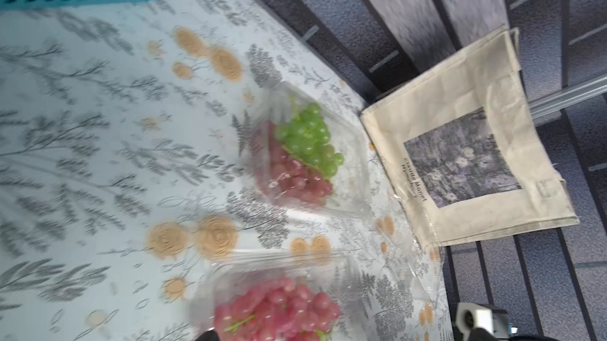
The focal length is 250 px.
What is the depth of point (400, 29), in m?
0.485
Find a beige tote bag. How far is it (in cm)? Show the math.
Position in the image: (479, 185)
Edges: (432, 68), (495, 237)
Span in the image = √((495 - 432)² + (237 - 68)²) = 180 px
Real span ≈ 34.7 cm
Depth = focal length × real span / span in the image = 250 × 34.7 / 180 = 48.2 cm
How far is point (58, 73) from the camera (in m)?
0.187
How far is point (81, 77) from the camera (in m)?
0.196
